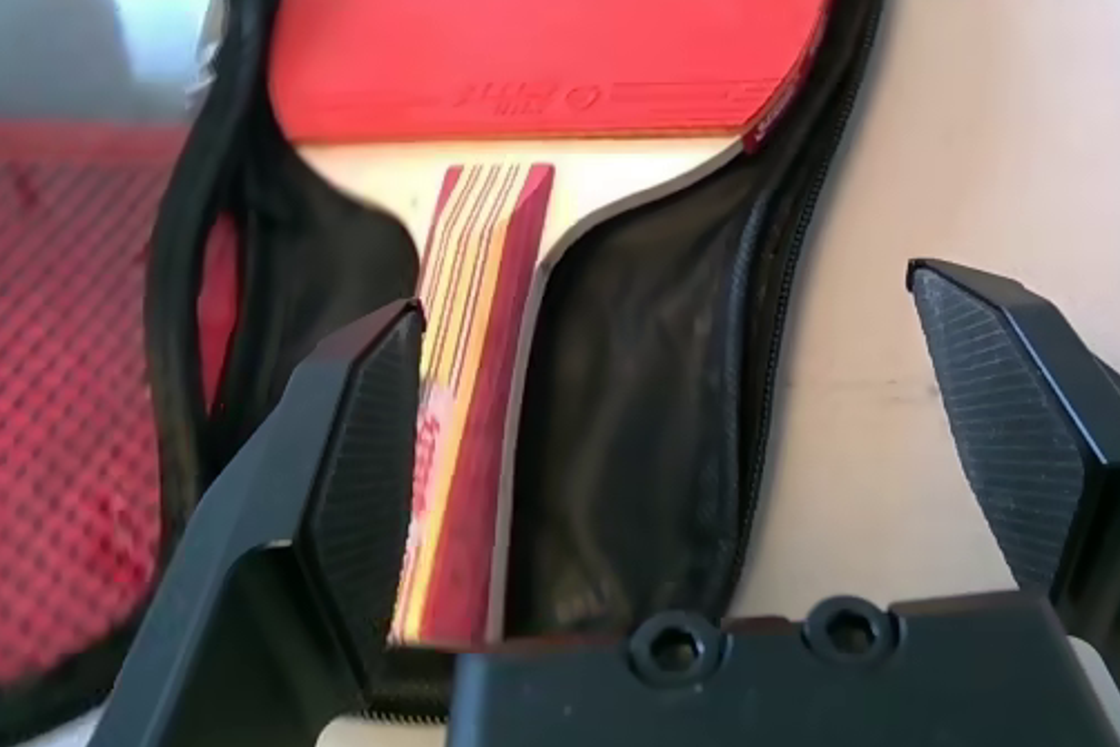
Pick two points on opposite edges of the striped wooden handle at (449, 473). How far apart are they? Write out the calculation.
Actual size ≈ 10.0 cm
Endpoints: (424, 640), (495, 166)
Size in the image = √((495 − 424)² + (640 − 166)²) = 479 px
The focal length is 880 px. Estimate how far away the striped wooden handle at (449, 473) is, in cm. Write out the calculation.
Distance = focal length × actual size / size in the image = 880 × 10.0 / 479 = 18.4 cm
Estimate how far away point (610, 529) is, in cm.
17.8
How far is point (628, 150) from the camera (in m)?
0.197
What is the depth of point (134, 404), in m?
0.190
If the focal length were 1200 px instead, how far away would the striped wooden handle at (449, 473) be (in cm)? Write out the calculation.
Distance = focal length × actual size / size in the image = 1200 × 10.0 / 479 = 25.1 cm
